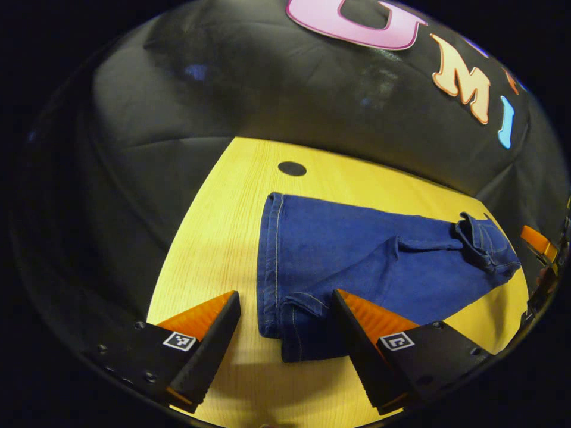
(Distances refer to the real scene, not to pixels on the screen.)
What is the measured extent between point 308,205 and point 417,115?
40.2cm

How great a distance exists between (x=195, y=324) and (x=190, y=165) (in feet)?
1.486

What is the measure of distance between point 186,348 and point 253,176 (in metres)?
0.295

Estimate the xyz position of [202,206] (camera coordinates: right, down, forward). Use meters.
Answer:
(-0.113, -0.012, 0.242)

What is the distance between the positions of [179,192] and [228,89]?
301 mm

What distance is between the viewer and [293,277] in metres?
0.187

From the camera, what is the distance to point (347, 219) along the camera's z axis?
0.883ft

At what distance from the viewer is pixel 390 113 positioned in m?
0.341

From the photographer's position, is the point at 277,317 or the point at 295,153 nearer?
the point at 277,317

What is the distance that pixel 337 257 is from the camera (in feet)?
0.706

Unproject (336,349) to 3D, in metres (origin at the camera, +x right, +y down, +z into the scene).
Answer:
(0.046, 0.139, 0.126)

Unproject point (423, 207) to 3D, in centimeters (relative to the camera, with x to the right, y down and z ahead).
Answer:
(33.4, -2.0, 37.6)

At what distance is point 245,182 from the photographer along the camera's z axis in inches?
11.78

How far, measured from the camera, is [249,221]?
240mm

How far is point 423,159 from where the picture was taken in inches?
17.29

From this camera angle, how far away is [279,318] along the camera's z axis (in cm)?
14.9

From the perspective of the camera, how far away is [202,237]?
0.677 feet

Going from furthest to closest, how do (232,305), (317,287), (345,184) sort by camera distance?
(345,184) → (317,287) → (232,305)

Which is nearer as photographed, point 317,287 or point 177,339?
point 177,339

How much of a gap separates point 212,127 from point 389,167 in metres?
0.491

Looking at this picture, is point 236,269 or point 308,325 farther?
point 236,269

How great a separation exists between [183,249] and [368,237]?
0.239 m

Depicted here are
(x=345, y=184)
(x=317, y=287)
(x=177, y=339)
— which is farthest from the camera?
(x=345, y=184)
